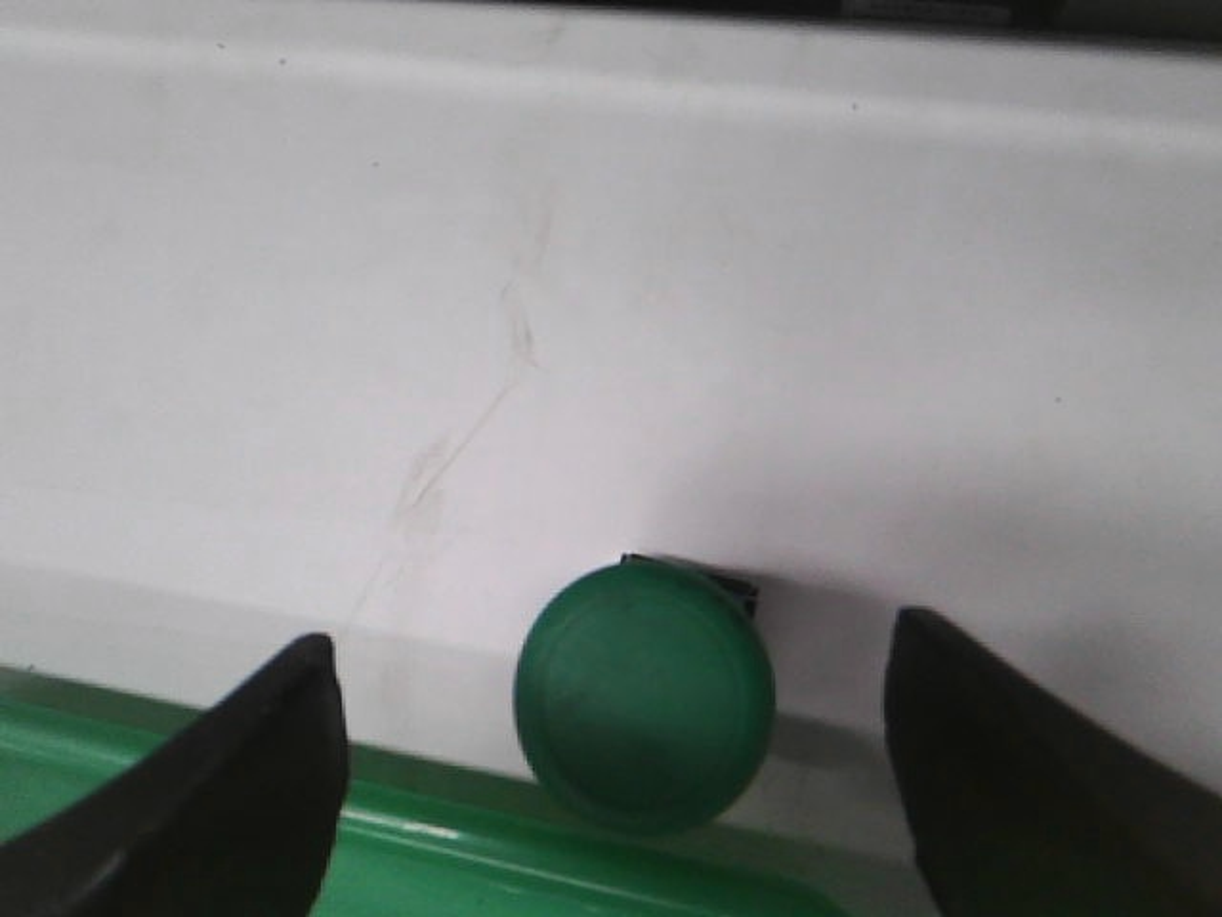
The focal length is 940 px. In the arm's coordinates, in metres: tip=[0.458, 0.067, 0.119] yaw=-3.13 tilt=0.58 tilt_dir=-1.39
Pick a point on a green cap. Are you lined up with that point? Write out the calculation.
Green cap: pixel (642, 692)
Where the gripper would land: (645, 685)
Gap right in the picture ≈ 0.000 m
Gap up in the picture ≈ -0.001 m
Picture right, in the arm's axes = (cos(yaw), sin(yaw)) = (cos(-3.13), sin(-3.13)) = (-1.000, -0.012)
Picture up, in the arm's axes = (-sin(yaw), cos(yaw)) = (0.012, -1.000)
Move = gap right × picture right + gap up × picture up = 0.000 × (-1.000, -0.012) + (-0.001) × (0.012, -1.000) = (0.000, 0.001) m
Target = tip + move = (0.458, 0.067) + (0.000, 0.001) = (0.458, 0.068) m
Length of the move = √(0.000² + 0.001²) = 0.001 m
Lined up (within 0.02 m)? 0.001 < 0.02, so yes
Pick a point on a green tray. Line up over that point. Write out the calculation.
Green tray: pixel (434, 849)
Where the gripper would land: (645, 685)
Gap right in the picture ≈ -0.047 m
Gap up in the picture ≈ -0.032 m
Picture right, in the arm's axes = (cos(yaw), sin(yaw)) = (cos(-3.13), sin(-3.13)) = (-1.000, -0.012)
Picture up, in the arm's axes = (-sin(yaw), cos(yaw)) = (0.012, -1.000)
Move = gap right × picture right + gap up × picture up = -0.047 × (-1.000, -0.012) + (-0.032) × (0.012, -1.000) = (0.047, 0.033) m
Target = tip + move = (0.458, 0.067) + (0.047, 0.033) = (0.505, 0.100) m
Length of the move = √(0.047² + 0.033²) = 0.057 m
Lined up before moving (within 0.02 m)? 0.057 ≥ 0.02, so no
